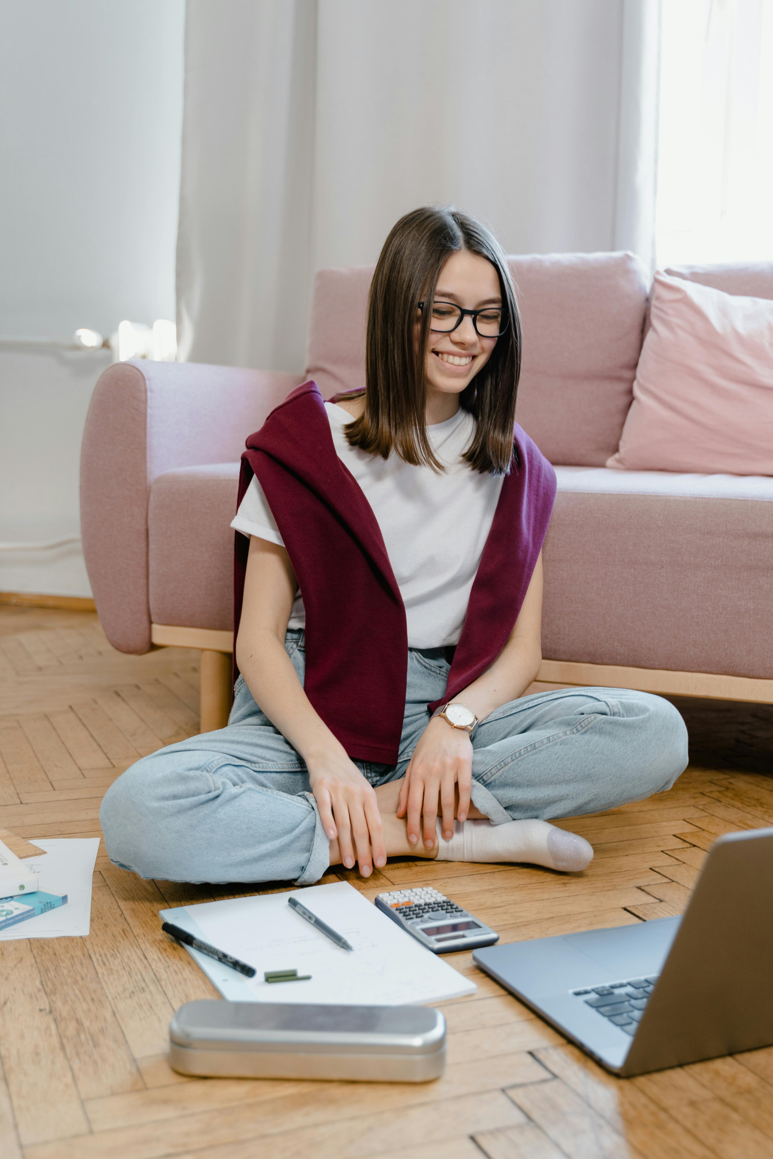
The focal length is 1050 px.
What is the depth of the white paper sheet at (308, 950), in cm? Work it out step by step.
Edges: (160, 912), (474, 990)
Actual size parallel to the image plane ≈ 29.0 cm
Size in the image = √((474 - 160)² + (990 - 912)²) = 324 px
Distance from the camera = focal length × actual size / size in the image = 1050 × 29.0 / 324 = 94.0 cm
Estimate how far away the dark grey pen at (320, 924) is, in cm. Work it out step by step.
Edges: (288, 899), (351, 950)
Actual size parallel to the image plane ≈ 7.6 cm
Size in the image = √((351 - 288)² + (950 - 899)²) = 81 px
Distance from the camera = focal length × actual size / size in the image = 1050 × 7.6 / 81 = 98.5 cm
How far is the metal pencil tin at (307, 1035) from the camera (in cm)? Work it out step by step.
Edges: (168, 1035), (446, 1042)
Actual size parallel to the image plane ≈ 20.1 cm
Size in the image = √((446 - 168)² + (1042 - 1035)²) = 278 px
Distance from the camera = focal length × actual size / size in the image = 1050 × 20.1 / 278 = 75.9 cm
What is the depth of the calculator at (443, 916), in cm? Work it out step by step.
Edges: (375, 897), (498, 940)
Actual size parallel to the image plane ≈ 12.5 cm
Size in the image = √((498 - 375)² + (940 - 897)²) = 130 px
Distance from the camera = focal length × actual size / size in the image = 1050 × 12.5 / 130 = 101.0 cm
